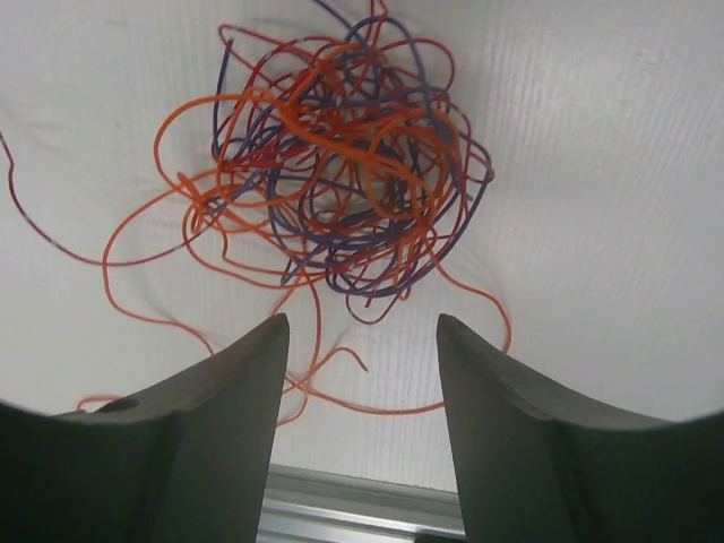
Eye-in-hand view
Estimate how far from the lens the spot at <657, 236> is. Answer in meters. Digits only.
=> 0.218
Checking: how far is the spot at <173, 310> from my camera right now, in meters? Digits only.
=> 0.267
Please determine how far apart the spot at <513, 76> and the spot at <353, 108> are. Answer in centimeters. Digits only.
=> 7.3
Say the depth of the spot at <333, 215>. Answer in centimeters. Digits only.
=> 21.4
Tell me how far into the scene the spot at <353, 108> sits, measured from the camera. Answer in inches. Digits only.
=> 7.2
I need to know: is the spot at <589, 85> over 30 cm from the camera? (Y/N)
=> N
